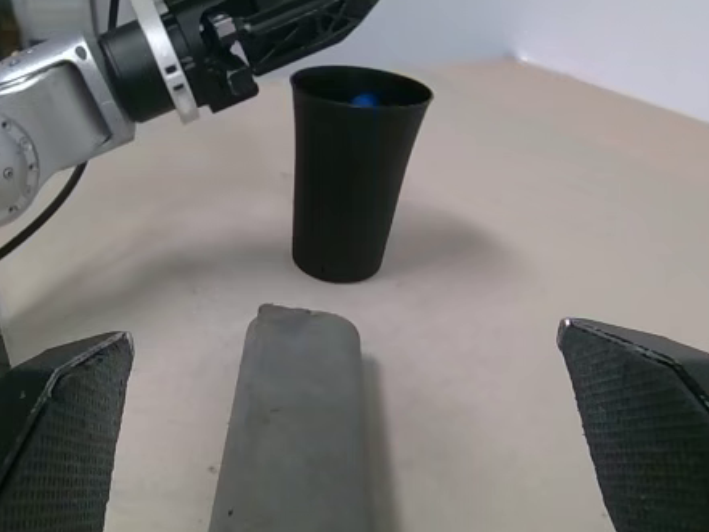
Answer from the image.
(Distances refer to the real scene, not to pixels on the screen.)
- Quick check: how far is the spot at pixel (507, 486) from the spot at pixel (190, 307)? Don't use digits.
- Twenty centimetres
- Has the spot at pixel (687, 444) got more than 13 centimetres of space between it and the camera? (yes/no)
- No
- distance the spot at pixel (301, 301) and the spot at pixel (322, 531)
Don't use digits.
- Nineteen centimetres
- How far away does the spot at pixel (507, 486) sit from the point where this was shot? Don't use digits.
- Twenty-seven centimetres
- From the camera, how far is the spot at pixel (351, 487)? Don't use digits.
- Twenty-two centimetres
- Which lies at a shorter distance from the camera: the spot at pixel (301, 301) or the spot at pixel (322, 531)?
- The spot at pixel (322, 531)
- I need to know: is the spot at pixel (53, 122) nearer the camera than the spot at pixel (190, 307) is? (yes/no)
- Yes
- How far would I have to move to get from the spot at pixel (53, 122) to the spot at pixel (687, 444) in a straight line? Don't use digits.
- Thirty-one centimetres
